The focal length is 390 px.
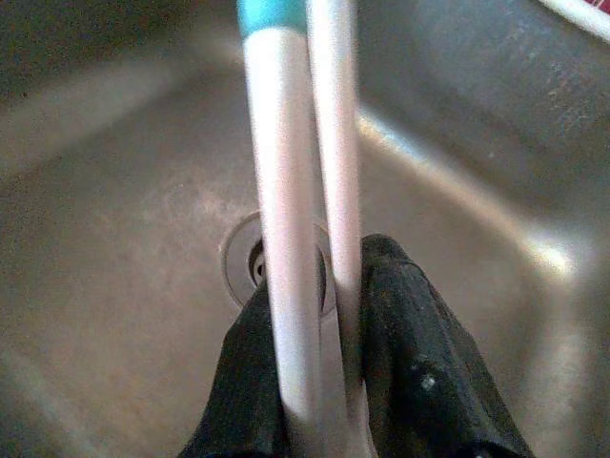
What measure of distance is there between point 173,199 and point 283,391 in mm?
211

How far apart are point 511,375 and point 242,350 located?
23.9cm

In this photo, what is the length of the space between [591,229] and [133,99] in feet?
1.049

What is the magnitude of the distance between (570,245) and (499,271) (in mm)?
48

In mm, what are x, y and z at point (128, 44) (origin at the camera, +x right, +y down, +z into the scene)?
(-122, -123, 262)

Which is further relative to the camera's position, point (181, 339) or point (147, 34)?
point (147, 34)

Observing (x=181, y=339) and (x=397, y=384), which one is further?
(x=181, y=339)

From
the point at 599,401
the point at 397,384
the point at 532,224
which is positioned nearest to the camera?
the point at 397,384

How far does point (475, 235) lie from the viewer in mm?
291

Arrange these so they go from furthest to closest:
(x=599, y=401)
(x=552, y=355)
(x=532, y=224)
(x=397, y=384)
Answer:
(x=532, y=224) > (x=552, y=355) > (x=599, y=401) > (x=397, y=384)

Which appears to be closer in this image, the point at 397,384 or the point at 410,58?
the point at 397,384

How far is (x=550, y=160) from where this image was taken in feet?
0.811

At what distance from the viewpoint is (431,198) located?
0.974 feet

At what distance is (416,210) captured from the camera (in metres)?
0.291

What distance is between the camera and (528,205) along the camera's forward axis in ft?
0.896

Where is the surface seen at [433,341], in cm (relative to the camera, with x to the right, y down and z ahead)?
(2.0, 1.9, 6.1)

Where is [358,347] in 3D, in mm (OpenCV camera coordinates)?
(11, 25, 76)

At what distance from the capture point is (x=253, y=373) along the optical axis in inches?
2.38

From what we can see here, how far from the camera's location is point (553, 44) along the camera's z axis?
20.9cm

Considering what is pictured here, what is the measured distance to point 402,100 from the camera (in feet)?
0.921

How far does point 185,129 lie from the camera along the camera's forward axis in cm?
27.6

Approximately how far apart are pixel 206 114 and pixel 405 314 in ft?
0.847

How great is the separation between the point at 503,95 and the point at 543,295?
139 mm
